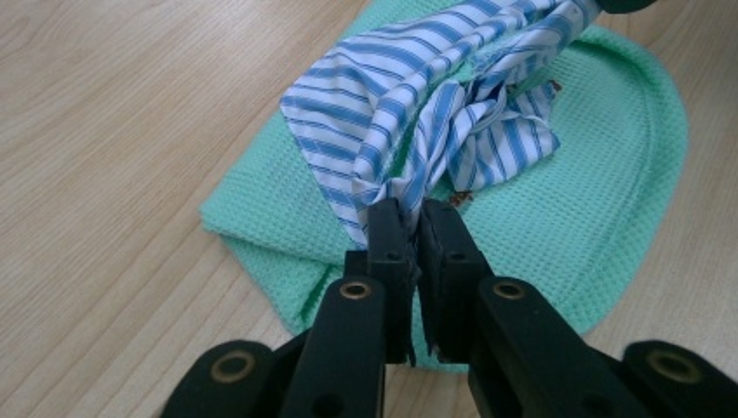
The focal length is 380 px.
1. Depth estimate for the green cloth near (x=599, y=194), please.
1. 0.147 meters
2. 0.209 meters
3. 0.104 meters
1
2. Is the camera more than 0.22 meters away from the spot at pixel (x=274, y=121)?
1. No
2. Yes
1
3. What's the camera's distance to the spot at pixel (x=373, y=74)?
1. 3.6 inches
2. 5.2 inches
2
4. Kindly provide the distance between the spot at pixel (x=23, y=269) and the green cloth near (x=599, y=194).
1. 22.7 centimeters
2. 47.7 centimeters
1
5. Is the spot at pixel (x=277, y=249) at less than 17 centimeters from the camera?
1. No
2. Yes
2
